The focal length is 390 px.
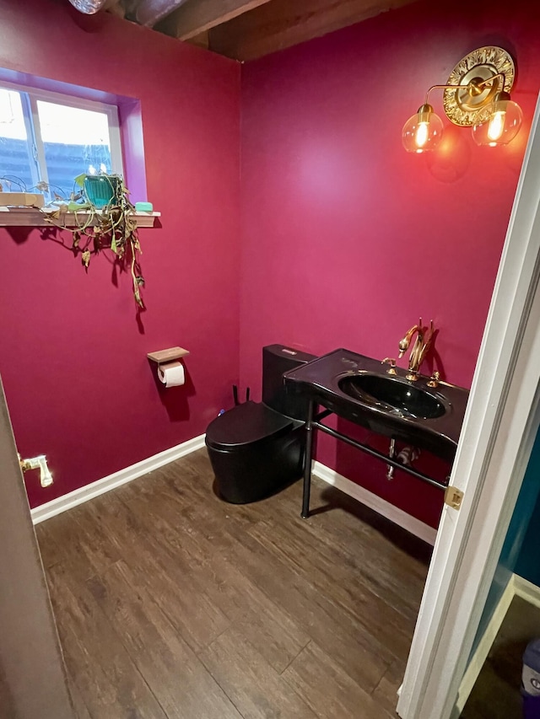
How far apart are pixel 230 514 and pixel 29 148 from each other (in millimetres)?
2032

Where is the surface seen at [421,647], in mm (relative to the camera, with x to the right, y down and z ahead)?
(438, 834, 1129)

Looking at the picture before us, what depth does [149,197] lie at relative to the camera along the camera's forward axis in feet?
6.61

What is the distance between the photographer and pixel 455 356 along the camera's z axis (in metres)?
1.69

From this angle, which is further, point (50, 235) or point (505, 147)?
point (50, 235)

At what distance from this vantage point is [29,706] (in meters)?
0.65

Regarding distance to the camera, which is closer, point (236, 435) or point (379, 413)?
point (379, 413)

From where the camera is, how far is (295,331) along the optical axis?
2322 millimetres

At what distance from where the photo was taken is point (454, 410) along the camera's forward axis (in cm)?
150

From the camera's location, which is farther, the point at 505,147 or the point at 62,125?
the point at 62,125

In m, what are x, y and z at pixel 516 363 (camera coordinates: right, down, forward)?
(0.49, 0.01, 0.78)

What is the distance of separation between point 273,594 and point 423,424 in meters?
0.99

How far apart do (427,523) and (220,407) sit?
1.46 m

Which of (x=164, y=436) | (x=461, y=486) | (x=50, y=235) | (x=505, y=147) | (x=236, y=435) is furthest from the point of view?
(x=164, y=436)

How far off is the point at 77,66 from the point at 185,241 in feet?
2.86

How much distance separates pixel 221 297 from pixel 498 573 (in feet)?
6.44

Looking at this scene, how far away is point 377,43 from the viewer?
162 cm

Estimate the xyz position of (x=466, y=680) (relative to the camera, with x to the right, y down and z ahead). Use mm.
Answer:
(679, 1113, 1353)

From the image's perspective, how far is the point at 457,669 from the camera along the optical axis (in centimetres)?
110

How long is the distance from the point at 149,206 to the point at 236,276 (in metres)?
0.74

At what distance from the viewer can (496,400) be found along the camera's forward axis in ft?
2.65

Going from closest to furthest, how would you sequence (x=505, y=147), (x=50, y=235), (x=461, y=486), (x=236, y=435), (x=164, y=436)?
(x=461, y=486) → (x=505, y=147) → (x=50, y=235) → (x=236, y=435) → (x=164, y=436)

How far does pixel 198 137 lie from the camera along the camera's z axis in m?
2.12
